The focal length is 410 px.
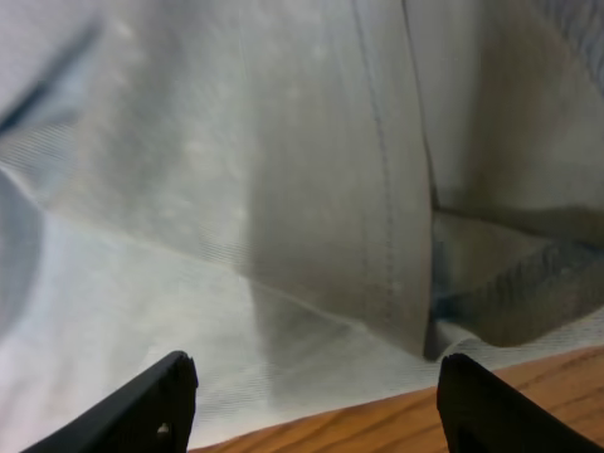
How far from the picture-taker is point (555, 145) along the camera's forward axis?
8.0 cm

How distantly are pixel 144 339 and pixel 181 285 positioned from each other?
1.57 inches

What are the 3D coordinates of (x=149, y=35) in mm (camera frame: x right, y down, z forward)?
(-35, -43, 93)

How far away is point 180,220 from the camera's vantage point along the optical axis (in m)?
0.120

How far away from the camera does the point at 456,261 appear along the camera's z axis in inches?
3.84

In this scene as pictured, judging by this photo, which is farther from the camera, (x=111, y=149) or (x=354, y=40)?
(x=111, y=149)

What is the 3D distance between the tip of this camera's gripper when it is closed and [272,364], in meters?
0.052

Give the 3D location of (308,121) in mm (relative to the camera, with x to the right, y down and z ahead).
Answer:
(2, -24, 94)

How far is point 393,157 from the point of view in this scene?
92 mm

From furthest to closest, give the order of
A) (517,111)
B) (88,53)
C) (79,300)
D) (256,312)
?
(79,300) > (256,312) > (88,53) > (517,111)

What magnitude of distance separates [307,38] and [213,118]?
0.030m

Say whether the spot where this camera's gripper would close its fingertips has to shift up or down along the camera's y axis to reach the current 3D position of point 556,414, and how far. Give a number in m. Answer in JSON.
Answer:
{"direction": "down", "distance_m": 0.022}

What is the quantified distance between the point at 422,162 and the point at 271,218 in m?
0.042

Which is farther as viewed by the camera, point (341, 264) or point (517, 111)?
point (341, 264)

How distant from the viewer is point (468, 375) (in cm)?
7.8

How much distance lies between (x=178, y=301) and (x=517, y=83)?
4.66 inches

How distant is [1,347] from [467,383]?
0.699 ft

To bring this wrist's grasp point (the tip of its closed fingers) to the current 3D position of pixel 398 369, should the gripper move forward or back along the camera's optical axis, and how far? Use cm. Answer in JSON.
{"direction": "forward", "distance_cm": 3.0}

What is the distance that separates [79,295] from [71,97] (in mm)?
79

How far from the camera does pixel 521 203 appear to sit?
0.087 m

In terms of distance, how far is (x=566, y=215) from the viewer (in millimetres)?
85

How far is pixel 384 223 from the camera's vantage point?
10.1 centimetres

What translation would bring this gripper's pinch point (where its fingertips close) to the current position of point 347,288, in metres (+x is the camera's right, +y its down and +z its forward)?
(0.010, -0.017, 0.020)

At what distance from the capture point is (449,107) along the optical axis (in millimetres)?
85

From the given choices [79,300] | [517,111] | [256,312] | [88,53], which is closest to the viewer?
[517,111]

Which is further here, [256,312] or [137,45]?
[256,312]

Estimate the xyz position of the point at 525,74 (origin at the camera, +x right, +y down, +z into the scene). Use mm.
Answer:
(43, -29, 77)
